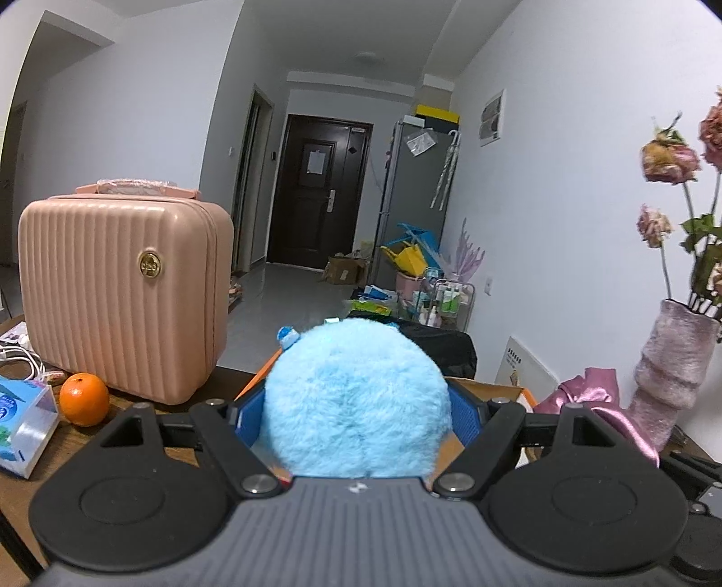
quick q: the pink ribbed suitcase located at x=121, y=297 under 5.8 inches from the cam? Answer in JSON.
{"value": false}

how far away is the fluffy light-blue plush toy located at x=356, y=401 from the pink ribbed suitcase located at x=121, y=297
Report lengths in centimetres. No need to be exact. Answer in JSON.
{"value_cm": 31}

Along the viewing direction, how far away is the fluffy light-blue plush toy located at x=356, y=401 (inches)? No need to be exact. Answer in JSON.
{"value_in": 4}

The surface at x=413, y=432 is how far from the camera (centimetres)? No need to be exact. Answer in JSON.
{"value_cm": 11}

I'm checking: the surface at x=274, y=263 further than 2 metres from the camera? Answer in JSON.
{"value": true}

